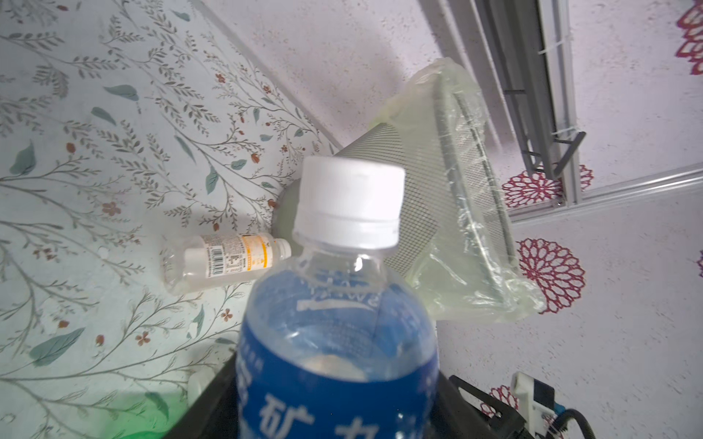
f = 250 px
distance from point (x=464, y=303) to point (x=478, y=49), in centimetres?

43.9

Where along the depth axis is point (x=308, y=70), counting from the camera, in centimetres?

50.7

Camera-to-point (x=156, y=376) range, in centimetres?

24.8

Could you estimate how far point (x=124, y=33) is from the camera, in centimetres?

30.4

